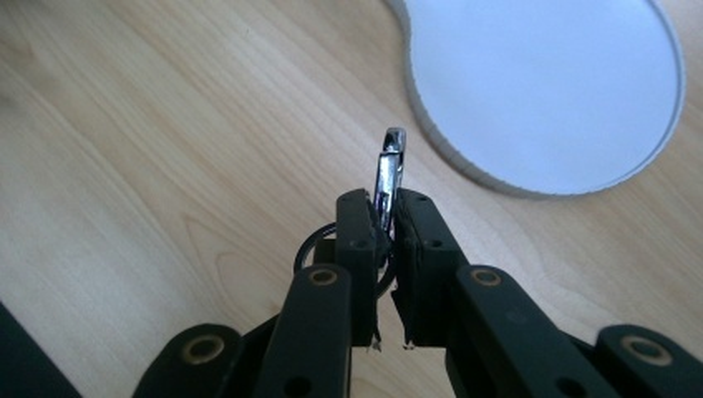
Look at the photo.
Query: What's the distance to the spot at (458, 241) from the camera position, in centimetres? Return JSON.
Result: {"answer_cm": 21.0}
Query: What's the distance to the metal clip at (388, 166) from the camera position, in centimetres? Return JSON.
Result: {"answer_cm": 10.5}
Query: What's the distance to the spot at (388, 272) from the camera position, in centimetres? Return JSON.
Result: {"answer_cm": 9.5}
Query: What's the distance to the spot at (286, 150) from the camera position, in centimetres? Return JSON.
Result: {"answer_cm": 21.5}
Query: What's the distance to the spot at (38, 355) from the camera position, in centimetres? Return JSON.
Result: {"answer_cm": 19.0}
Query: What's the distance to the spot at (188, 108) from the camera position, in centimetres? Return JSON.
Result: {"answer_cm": 21.7}
